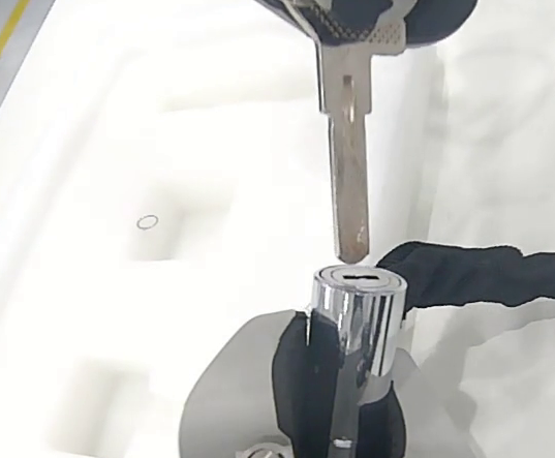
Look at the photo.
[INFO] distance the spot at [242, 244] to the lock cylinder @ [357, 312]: 5.2 inches
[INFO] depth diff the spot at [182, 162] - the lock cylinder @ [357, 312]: 7.0 inches
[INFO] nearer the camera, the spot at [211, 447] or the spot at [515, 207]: the spot at [211, 447]
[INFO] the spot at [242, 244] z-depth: 8.8 inches
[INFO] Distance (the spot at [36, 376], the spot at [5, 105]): 12.0 inches
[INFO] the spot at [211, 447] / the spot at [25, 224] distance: 9.6 inches
